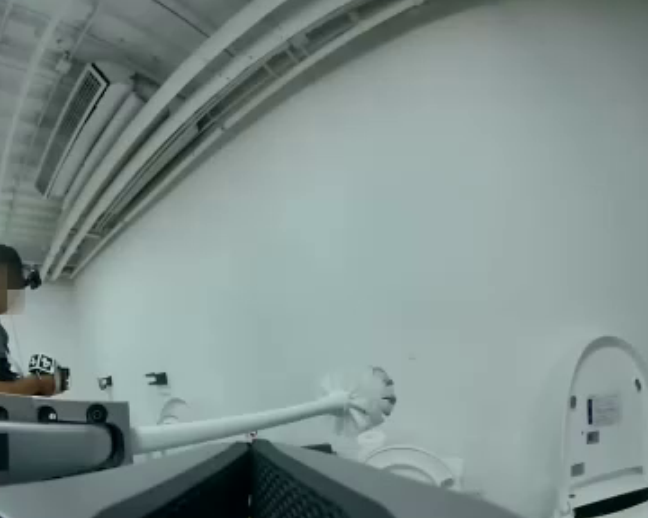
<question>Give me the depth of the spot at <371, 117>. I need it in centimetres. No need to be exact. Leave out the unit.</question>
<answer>129</answer>
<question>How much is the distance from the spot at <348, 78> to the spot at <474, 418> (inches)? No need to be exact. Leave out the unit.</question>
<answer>65</answer>
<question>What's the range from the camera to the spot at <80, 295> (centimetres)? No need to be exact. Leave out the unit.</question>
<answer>257</answer>
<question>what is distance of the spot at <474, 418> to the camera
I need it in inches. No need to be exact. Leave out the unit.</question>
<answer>35</answer>
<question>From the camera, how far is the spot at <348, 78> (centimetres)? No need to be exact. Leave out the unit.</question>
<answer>138</answer>
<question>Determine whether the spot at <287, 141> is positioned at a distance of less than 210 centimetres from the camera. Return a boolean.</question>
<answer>True</answer>
